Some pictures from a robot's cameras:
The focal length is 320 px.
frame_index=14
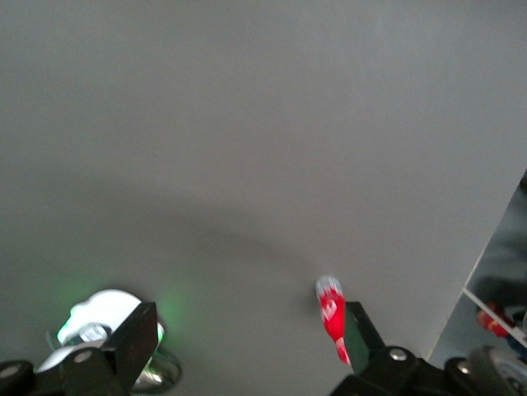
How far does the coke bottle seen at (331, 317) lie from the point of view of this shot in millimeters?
543
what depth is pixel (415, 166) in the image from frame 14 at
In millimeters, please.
577
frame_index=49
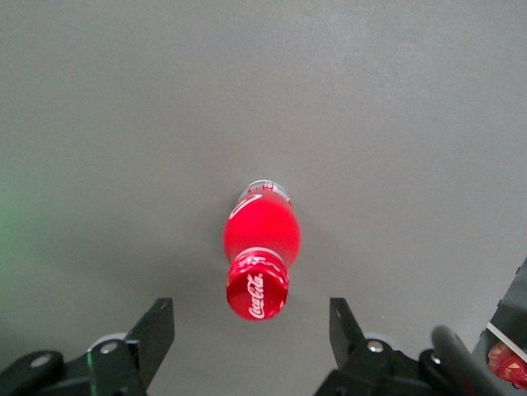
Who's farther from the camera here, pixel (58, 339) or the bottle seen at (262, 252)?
pixel (58, 339)
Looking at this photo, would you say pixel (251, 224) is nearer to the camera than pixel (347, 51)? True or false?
True.
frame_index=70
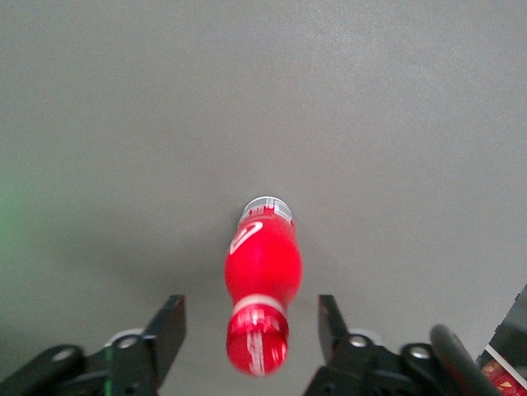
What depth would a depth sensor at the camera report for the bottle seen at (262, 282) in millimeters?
160
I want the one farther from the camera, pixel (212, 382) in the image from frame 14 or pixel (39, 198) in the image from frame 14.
pixel (212, 382) in the image from frame 14
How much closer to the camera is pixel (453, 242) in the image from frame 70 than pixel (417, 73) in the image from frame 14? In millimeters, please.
199
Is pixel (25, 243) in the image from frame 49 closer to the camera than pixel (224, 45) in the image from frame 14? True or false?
True.
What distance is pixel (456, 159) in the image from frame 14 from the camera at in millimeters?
574
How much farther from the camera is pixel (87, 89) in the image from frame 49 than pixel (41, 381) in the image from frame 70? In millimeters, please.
207
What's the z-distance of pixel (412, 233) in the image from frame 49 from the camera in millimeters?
331
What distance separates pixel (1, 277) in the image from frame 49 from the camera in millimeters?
330
